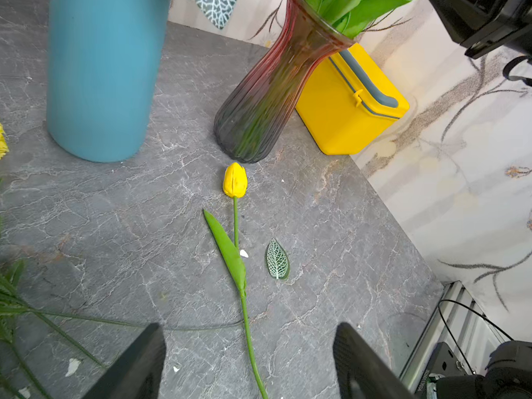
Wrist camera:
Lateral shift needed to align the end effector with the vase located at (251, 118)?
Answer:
0.3 inches right
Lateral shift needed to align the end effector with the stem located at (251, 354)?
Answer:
0.2 inches right
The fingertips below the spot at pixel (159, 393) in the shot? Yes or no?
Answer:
no
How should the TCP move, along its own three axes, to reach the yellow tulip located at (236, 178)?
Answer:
0.5 inches left, 2.1 inches down and 10.0 inches forward
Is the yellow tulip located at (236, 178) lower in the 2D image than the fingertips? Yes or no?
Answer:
no
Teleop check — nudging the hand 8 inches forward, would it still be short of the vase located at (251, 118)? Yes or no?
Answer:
yes
